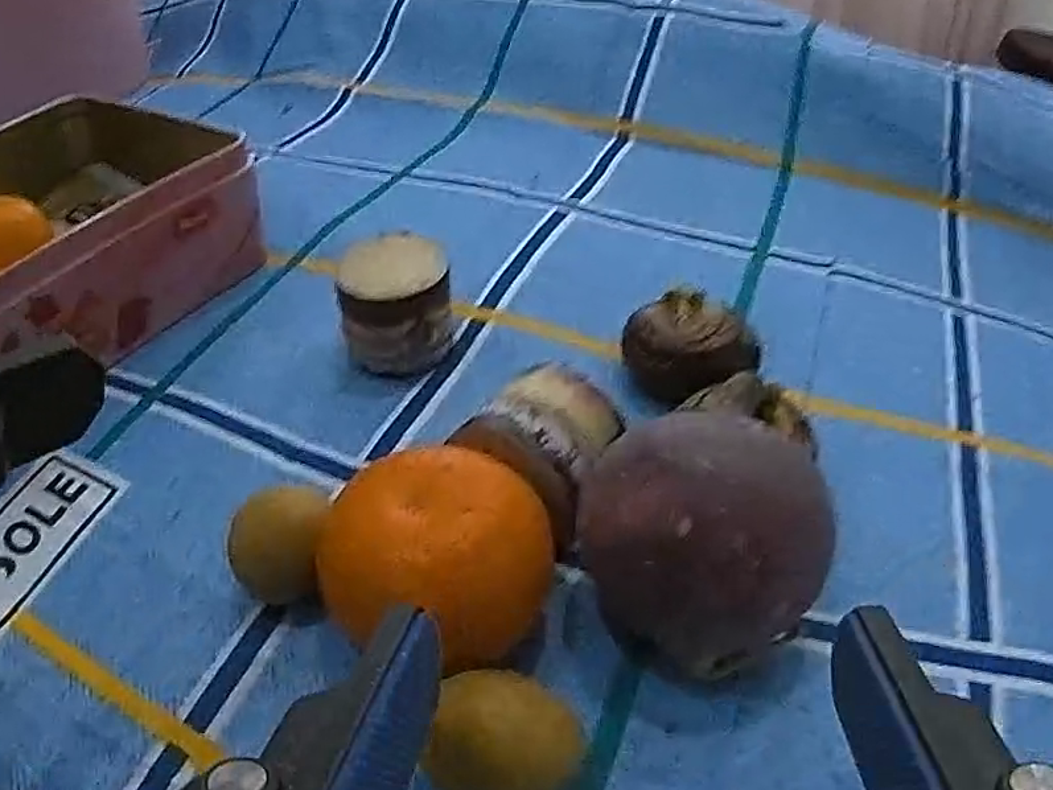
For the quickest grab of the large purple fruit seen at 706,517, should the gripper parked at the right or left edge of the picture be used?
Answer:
right
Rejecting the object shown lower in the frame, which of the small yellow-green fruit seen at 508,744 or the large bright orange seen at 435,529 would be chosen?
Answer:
the large bright orange
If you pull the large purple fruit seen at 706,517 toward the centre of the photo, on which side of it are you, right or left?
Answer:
left
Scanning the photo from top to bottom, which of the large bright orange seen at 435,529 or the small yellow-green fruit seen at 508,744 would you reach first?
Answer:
the large bright orange
